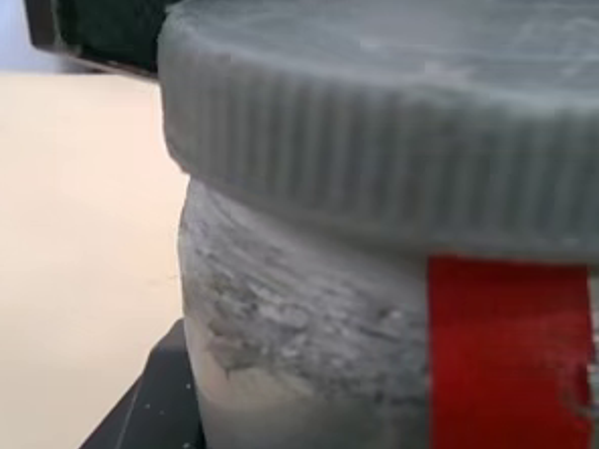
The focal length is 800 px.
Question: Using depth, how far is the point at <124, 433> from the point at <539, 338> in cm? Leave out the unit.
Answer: 3.6

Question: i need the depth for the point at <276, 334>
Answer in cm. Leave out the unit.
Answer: 5.6

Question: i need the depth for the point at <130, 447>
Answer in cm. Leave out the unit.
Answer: 6.5

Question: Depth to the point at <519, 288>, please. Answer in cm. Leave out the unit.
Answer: 5.1

